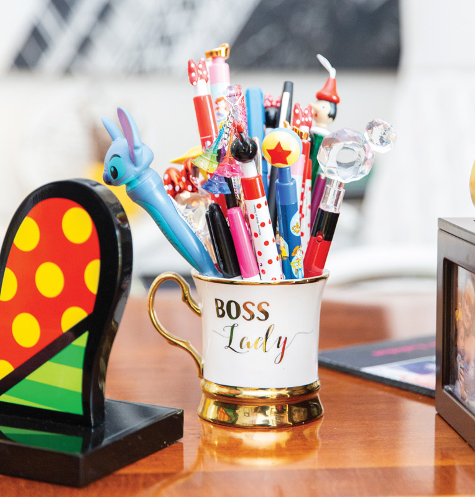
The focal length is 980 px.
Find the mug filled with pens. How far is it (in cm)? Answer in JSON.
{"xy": [252, 236], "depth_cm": 63.0}
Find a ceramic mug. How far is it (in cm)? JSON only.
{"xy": [254, 347], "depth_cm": 64.0}
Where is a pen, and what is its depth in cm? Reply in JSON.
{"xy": [149, 190], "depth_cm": 61.5}
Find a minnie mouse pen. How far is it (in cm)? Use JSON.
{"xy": [257, 207], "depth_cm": 61.9}
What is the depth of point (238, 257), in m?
0.64
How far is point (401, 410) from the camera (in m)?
0.69
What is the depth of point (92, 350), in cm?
58.8
